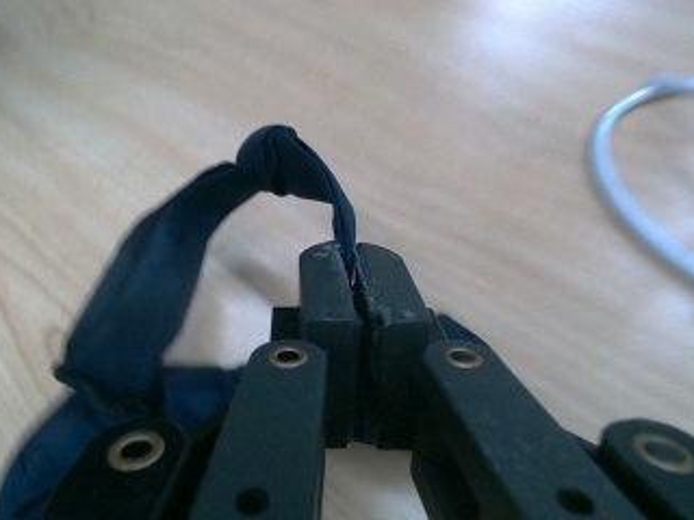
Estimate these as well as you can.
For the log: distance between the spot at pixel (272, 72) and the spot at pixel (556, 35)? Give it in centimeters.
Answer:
14.9 cm
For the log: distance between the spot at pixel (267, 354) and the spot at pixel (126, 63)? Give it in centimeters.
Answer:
22.2 cm
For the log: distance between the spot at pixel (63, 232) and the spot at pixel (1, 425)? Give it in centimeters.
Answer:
7.0 cm
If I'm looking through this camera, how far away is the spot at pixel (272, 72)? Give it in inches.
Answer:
9.0 in
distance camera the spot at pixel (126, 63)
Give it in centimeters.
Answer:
23.2 cm
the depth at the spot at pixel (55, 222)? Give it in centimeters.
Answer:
16.5 cm
